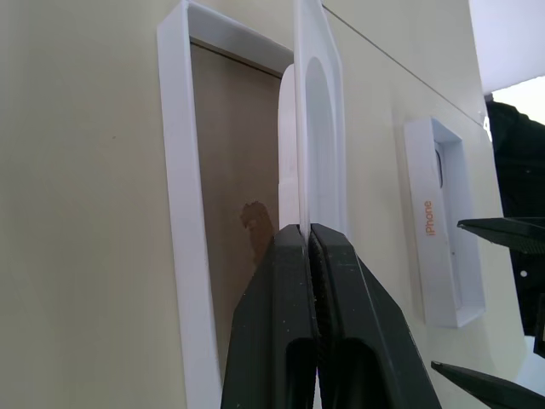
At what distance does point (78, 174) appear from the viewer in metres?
0.110

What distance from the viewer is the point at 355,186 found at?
24.0 centimetres

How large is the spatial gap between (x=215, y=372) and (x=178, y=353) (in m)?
0.018

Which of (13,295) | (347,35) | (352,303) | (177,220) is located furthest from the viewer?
(347,35)

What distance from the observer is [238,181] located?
0.155 m

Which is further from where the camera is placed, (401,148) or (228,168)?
(401,148)

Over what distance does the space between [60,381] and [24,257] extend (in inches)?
1.50

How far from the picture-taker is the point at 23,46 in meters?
0.104

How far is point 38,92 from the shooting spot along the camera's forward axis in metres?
0.105

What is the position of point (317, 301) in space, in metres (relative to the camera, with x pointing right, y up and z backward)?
(0.010, -0.021, -0.073)

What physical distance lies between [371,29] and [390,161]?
0.120m

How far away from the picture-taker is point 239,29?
14.8 centimetres

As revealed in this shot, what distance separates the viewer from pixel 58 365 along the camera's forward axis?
3.87 inches

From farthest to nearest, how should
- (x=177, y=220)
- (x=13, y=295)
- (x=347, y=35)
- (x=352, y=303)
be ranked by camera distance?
(x=347, y=35) → (x=177, y=220) → (x=13, y=295) → (x=352, y=303)

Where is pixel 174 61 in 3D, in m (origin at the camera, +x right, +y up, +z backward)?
(-0.038, 0.056, -0.128)

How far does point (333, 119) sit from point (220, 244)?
0.075 meters

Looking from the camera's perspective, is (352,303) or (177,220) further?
(177,220)

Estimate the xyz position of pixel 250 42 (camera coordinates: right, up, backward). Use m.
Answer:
(-0.010, 0.077, -0.156)

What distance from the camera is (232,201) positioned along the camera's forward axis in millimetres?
151

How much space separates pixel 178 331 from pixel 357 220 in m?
0.148

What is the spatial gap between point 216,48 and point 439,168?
297mm

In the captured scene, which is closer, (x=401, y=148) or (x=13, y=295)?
(x=13, y=295)

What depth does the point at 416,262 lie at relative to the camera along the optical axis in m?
0.300
